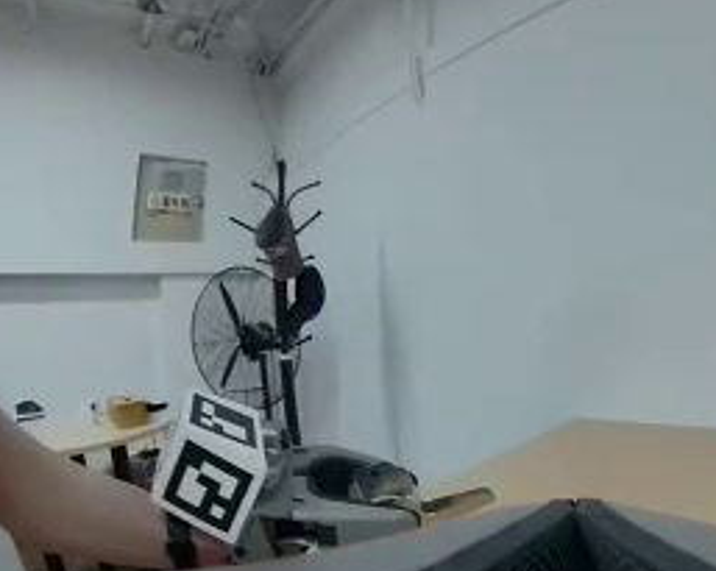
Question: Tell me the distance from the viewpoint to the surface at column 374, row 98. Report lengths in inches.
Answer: 84.9

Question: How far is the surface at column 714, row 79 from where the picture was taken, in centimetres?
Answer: 72.9

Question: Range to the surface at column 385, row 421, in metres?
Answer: 2.061

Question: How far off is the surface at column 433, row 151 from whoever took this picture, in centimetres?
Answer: 172.5

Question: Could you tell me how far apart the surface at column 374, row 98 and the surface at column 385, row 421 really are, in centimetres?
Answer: 159.3

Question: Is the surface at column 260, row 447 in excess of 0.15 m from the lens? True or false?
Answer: true

